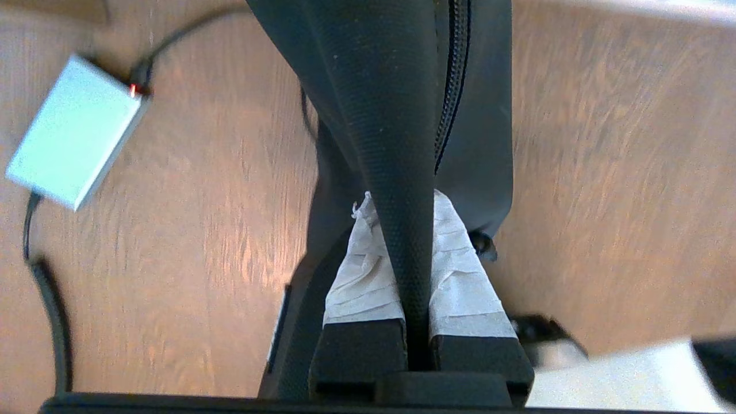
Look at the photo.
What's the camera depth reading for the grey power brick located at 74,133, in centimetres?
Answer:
approximately 54.9 cm
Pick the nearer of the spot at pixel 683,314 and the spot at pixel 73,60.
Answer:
the spot at pixel 73,60
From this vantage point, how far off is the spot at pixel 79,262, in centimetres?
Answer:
approximately 67.3 cm
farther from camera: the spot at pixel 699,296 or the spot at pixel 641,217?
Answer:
the spot at pixel 699,296
